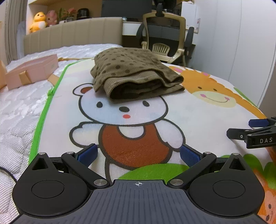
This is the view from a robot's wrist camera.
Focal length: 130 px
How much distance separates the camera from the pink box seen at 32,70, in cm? Approximately 31.3 cm.
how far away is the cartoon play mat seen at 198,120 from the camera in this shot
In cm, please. About 20.8 cm.
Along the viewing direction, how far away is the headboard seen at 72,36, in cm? Estimated at 116.8 cm.
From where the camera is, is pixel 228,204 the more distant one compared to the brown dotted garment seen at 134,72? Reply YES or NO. NO.
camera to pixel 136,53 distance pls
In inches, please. Roughly 13.9 in.
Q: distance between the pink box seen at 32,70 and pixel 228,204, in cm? Somewhere around 52.5 cm.
